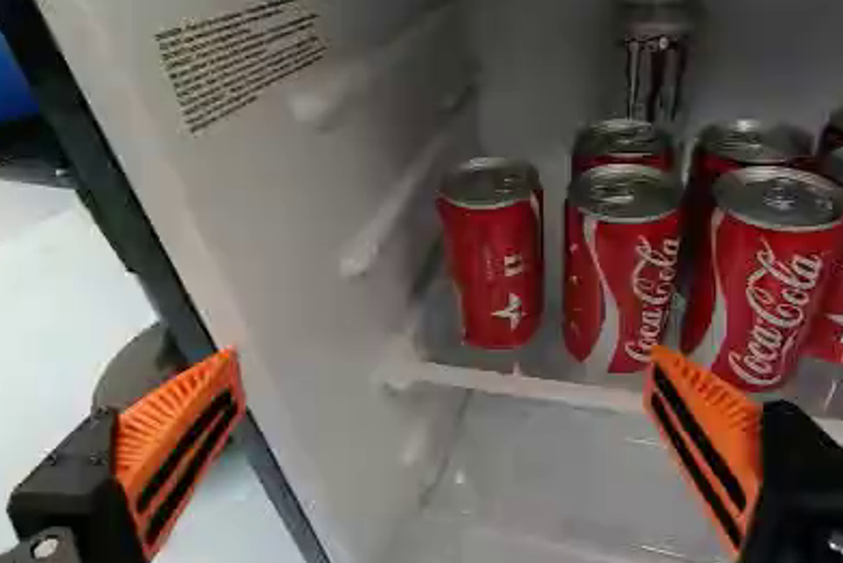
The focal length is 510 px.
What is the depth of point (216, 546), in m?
0.603
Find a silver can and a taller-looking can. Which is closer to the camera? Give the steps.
Silver can: pixel (656, 31), depth ≈ 34.8 cm
Taller-looking can: pixel (488, 197), depth ≈ 25.9 cm
Depths: 25.9 < 34.8
Answer: taller-looking can
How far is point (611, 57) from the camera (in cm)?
41.8
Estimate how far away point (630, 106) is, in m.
0.380
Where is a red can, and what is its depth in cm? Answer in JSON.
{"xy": [622, 203], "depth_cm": 24.0}
